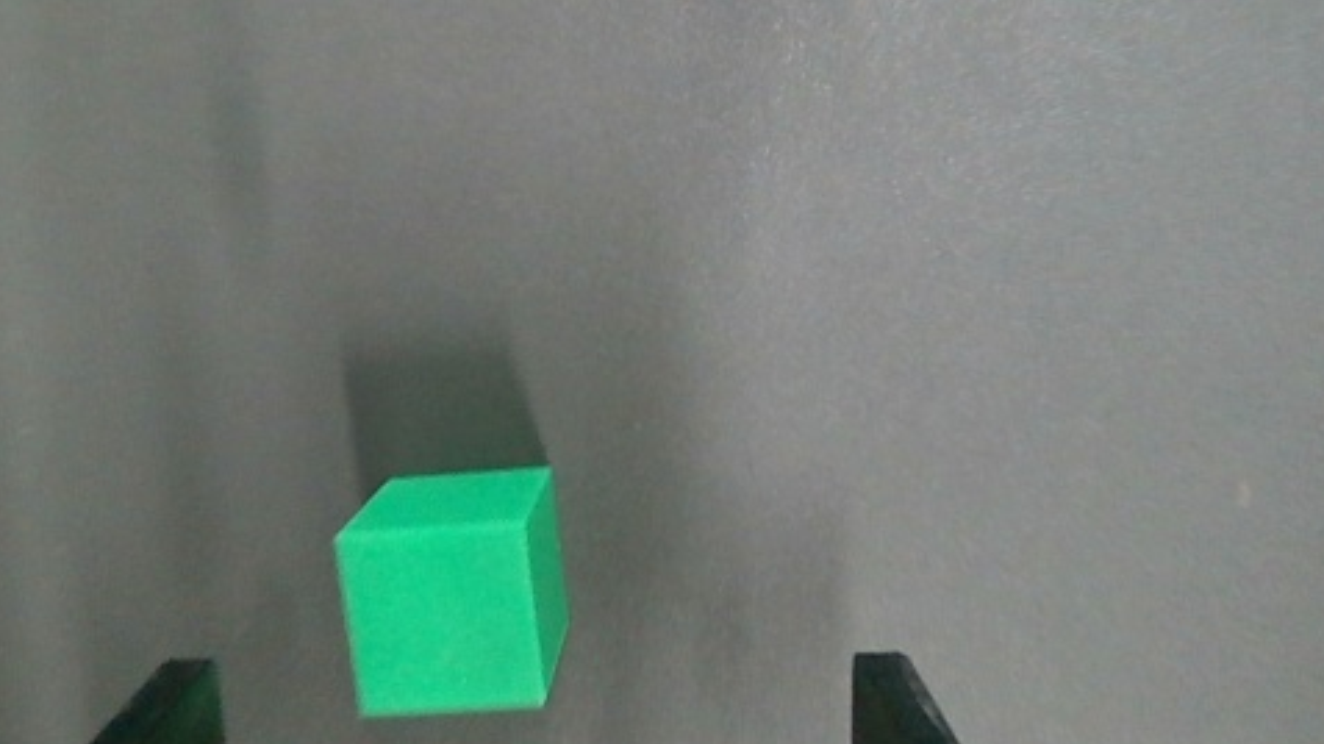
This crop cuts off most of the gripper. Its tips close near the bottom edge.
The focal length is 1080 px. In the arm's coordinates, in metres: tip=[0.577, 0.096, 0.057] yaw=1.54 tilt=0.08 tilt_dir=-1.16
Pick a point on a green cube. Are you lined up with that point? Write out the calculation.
Green cube: at (448, 559)
Spot straight below the gripper: (569, 621)
Offset right in the image ≈ -0.020 m
Offset up in the image ≈ 0.016 m
Image right, in the arm's axes = (cos(yaw), sin(yaw)) = (cos(1.54), sin(1.54)) = (0.031, 1.000)
Image up, in the arm's axes = (-sin(yaw), cos(yaw)) = (-1.000, 0.031)
Move = offset right × image right + offset up × image up = -0.020 × (0.031, 1.000) + 0.016 × (-1.000, 0.031) = (-0.017, -0.020) m
Target = tip + move = (0.577, 0.096) + (-0.017, -0.020) = (0.560, 0.076) m
Length of the move = √((-0.017)² + (-0.020)²) = 0.026 m
Lined up (within 0.02 m)? 0.026 ≥ 0.02, so no
